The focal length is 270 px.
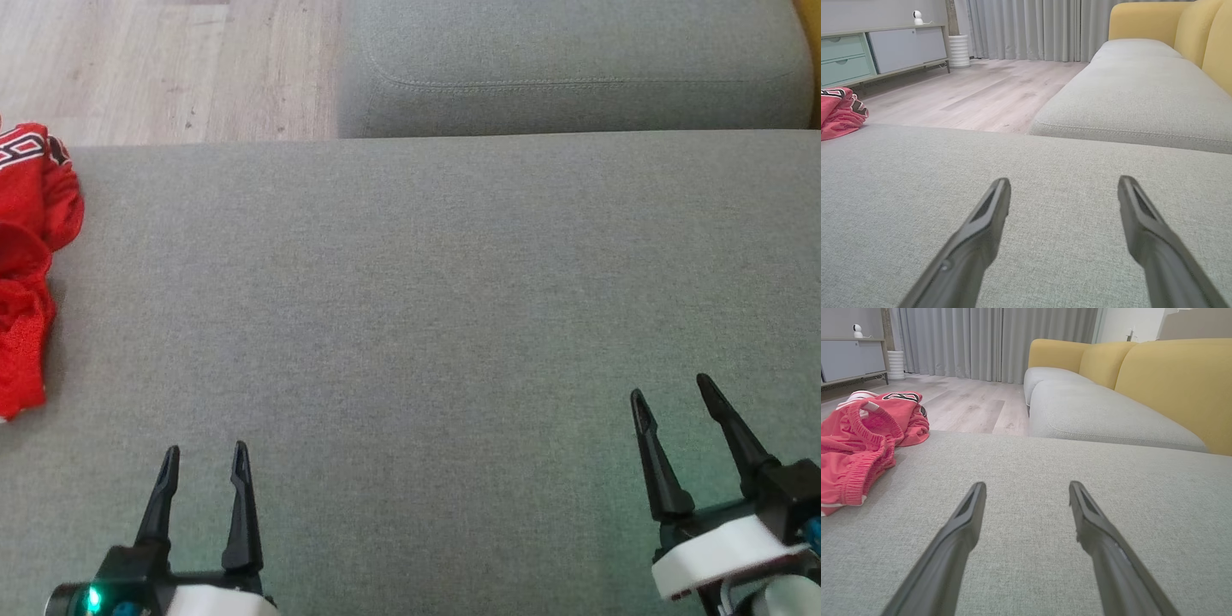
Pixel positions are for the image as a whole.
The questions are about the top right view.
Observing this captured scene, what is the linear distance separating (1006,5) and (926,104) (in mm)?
2331

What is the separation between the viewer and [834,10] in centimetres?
229.1

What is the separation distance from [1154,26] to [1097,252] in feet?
9.11

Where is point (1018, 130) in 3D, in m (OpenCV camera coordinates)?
(-0.042, -0.127, 1.499)

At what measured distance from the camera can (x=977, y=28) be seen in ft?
12.94

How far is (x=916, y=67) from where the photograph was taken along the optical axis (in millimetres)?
2704

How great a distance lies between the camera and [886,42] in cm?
234.2

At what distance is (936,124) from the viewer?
1.67m

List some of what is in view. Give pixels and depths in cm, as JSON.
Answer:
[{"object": "low cabinet", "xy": [833, 56], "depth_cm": 199.0}]

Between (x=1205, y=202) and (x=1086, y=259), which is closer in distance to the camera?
(x=1086, y=259)

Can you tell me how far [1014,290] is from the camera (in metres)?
0.20

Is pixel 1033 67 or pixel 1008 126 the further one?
pixel 1033 67

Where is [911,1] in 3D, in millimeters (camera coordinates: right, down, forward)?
(-1180, -1587, 2947)

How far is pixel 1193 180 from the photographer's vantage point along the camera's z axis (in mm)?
297

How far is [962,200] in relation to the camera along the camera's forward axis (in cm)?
29.4

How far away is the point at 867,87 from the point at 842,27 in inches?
20.73

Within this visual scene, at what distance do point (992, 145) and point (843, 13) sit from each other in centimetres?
266.8
